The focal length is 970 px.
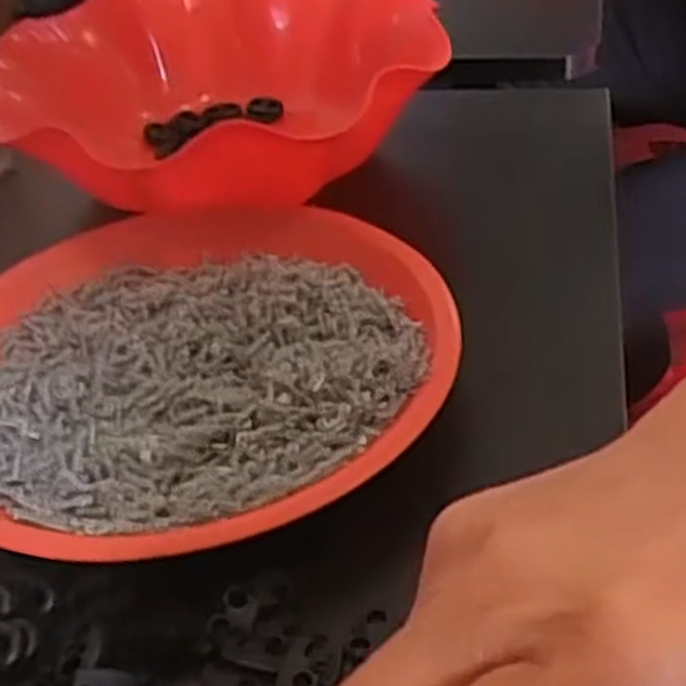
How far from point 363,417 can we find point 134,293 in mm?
124

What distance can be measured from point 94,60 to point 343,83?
136mm

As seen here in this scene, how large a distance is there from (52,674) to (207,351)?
13.4 centimetres

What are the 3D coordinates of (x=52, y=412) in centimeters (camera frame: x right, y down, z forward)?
(-10.2, 2.4, 34.6)

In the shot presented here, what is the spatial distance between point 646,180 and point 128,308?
651 millimetres

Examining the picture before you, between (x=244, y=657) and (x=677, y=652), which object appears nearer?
(x=677, y=652)

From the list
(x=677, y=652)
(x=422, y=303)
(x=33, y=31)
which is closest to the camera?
(x=677, y=652)

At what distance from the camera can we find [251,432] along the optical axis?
13.02 inches

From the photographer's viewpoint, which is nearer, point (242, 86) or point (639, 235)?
point (242, 86)

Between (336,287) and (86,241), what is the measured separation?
0.12 metres

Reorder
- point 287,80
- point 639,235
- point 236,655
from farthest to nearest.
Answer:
point 639,235 → point 287,80 → point 236,655

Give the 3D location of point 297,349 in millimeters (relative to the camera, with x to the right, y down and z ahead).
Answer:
(-16, 2, 351)

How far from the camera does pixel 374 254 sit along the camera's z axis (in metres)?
0.39

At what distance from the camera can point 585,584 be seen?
0.15m

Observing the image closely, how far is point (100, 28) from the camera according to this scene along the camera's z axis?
54.3 cm

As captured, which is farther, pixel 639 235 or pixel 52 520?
pixel 639 235

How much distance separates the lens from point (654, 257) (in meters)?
0.94

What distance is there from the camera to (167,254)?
0.42 m

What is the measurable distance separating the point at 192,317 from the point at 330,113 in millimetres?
207

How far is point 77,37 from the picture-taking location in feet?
1.75

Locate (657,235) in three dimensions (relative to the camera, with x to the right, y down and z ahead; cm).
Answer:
(30.5, -10.5, 93.2)

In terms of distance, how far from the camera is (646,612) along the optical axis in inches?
5.63

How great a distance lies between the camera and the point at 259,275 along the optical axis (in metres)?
0.39
